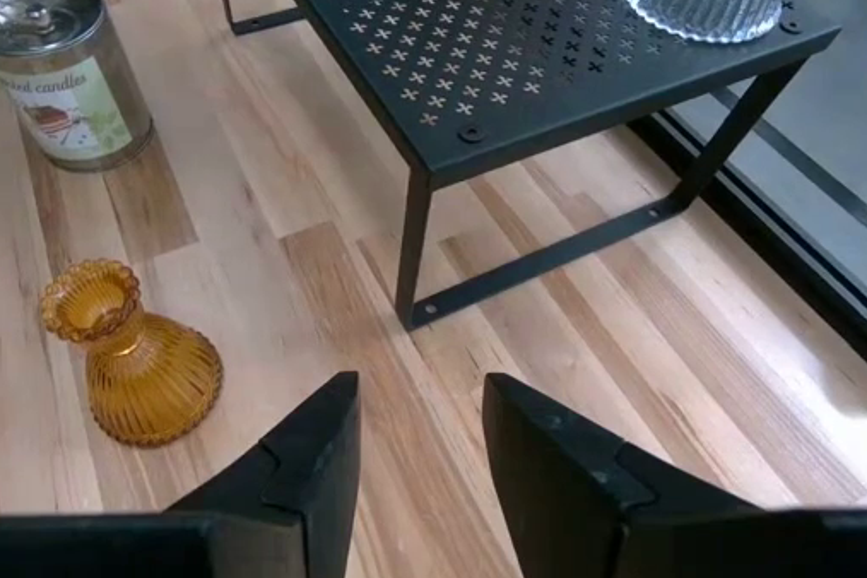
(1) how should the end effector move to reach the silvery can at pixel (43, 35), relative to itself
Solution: left: 7.8 inches, up: 3.4 inches, forward: 9.6 inches
